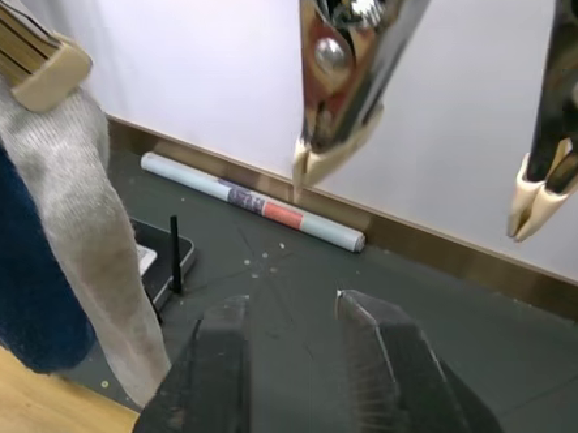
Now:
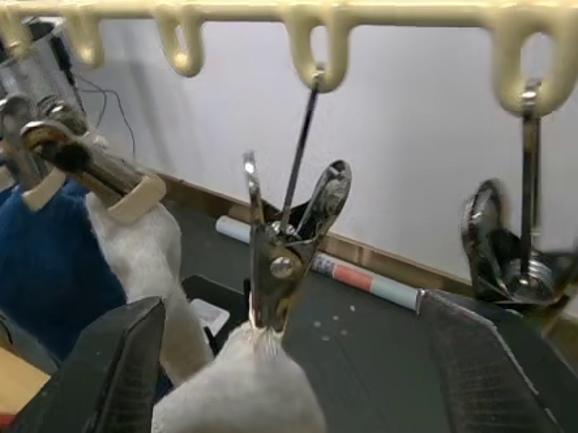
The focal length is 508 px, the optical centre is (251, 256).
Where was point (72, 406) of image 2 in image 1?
on the gripper
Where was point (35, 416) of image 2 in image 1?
on the gripper
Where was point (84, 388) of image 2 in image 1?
on the gripper
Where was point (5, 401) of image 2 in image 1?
out of view
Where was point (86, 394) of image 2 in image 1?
on the gripper
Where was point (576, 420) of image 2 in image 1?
on the gripper
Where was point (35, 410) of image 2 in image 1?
on the gripper
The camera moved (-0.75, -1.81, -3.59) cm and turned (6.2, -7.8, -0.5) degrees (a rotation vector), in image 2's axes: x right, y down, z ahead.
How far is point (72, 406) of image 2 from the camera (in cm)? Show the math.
Same point in image 1: it moves with the camera, so can't triangulate
Depth: about 6.5 cm
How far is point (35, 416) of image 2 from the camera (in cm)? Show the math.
Same point in image 1: it moves with the camera, so can't triangulate
Depth: about 6.5 cm
